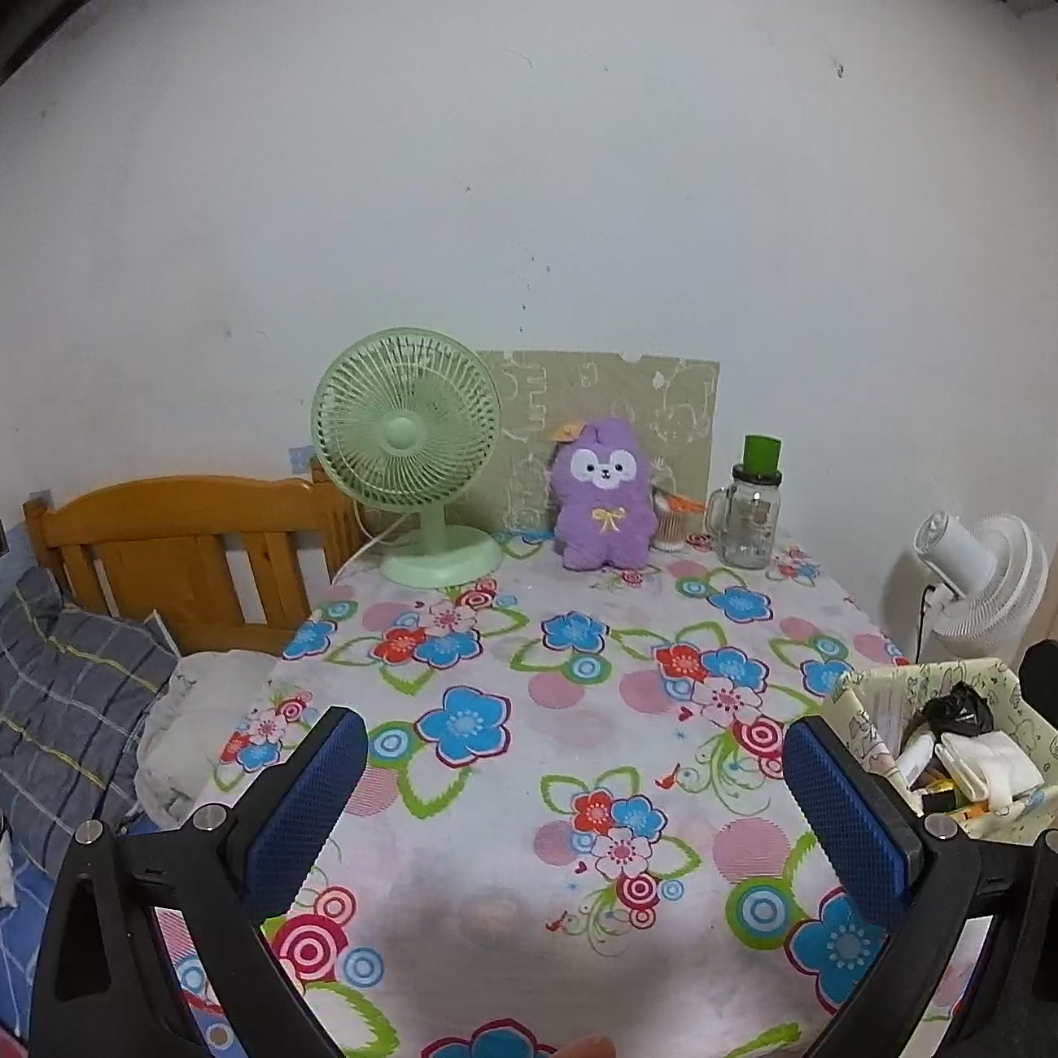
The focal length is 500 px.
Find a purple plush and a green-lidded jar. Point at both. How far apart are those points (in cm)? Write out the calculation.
Purple plush: at (604, 497), depth ≈ 66.8 cm
Green-lidded jar: at (752, 505), depth ≈ 66.6 cm
Difference in the image plane ≈ 20.9 cm
Depth difference = 66.8 − 66.6 = 0.2 cm
Distance = √(difference in the image plane² + depth difference²) = √(20.9² + 0.2²) = 20.9 cm
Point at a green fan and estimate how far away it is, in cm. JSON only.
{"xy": [413, 465], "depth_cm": 52.3}
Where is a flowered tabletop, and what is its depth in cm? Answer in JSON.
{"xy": [567, 733], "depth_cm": 41.0}
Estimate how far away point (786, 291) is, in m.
0.655
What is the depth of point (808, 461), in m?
0.781
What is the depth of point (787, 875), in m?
0.276
